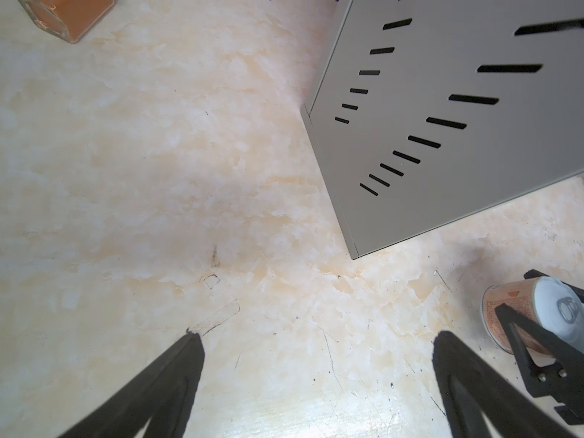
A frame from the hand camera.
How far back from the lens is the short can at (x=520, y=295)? 24.2 cm.
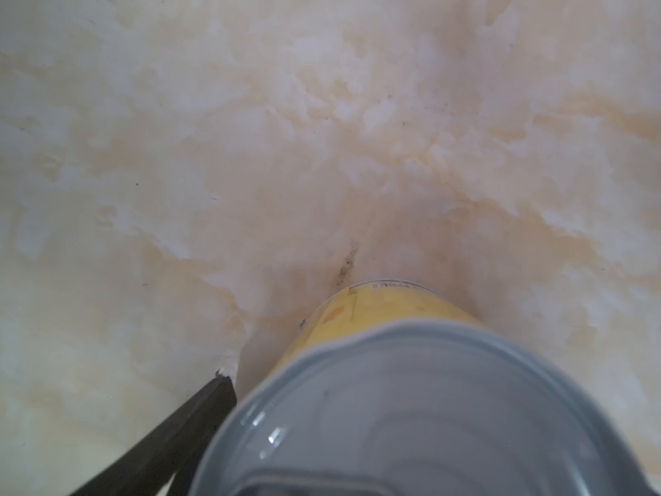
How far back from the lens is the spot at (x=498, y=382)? 8.7 cm.
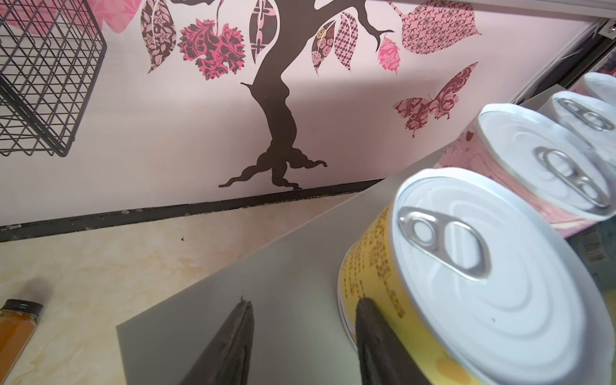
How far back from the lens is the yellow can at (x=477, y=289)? 7.9 cm.
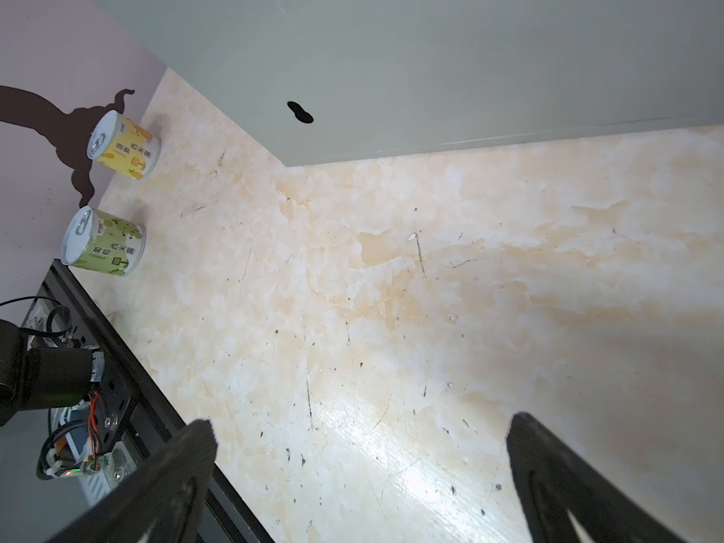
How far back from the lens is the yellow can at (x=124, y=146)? 42.8 cm.
